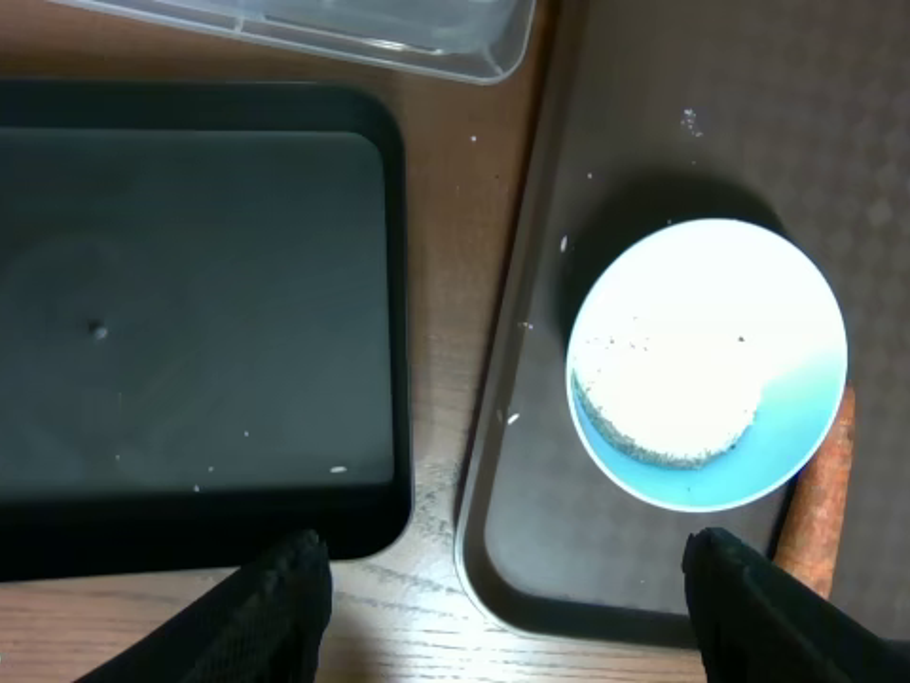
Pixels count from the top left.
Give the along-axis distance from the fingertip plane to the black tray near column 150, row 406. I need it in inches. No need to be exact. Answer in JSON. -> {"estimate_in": 6}
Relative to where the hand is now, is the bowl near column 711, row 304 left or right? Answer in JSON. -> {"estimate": "right"}
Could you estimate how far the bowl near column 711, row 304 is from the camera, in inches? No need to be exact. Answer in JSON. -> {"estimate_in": 11}
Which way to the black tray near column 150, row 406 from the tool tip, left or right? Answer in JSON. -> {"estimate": "left"}
